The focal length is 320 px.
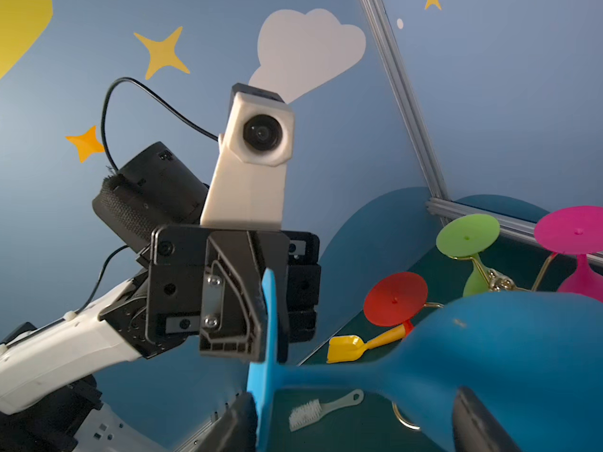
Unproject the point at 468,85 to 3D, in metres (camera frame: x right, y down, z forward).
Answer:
(0.345, -0.270, 0.610)

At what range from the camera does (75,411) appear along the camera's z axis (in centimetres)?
44.7

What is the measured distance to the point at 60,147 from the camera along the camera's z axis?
642 mm

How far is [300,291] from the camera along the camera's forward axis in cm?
20.9

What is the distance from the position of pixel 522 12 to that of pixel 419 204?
525 mm

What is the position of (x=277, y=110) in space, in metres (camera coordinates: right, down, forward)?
(-0.011, -0.056, 0.170)

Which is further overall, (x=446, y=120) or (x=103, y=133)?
(x=446, y=120)

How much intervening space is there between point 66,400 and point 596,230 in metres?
0.620

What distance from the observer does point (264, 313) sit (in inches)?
5.53

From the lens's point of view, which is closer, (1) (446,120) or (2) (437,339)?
(2) (437,339)

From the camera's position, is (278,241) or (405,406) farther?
(278,241)

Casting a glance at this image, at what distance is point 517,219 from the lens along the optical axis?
664mm

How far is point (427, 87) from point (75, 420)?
0.831 m

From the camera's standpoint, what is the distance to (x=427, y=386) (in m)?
0.111

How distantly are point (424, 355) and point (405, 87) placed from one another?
0.796m

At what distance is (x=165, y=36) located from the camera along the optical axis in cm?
64.5

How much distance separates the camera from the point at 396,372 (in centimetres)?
11.7
